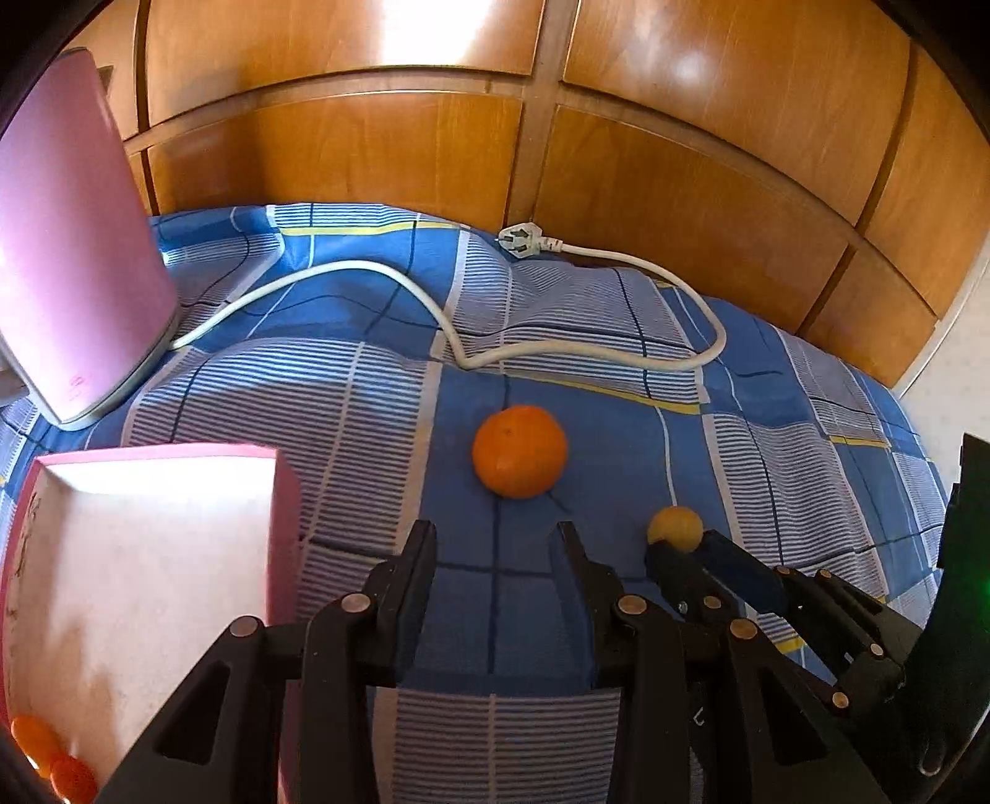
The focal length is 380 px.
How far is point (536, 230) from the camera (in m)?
0.290
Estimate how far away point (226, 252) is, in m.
0.257
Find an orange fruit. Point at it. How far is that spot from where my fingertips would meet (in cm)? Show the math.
Where the fingertips would meet: pixel (490, 529), depth ≈ 13.1 cm
Orange fruit: pixel (520, 444), depth ≈ 15.4 cm
Ahead = object depth - fingertip depth = 15.4 - 13.1 = 2.3 cm
Right of the fingertips ≈ 1.2 cm
Down from the fingertips ≈ -2.9 cm
Distance = sqrt(ahead^2 + right^2 + down^2) = sqrt(2.3^2 + 1.2^2 + (-2.9)^2) = 3.9 cm
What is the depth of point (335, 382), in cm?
17.5
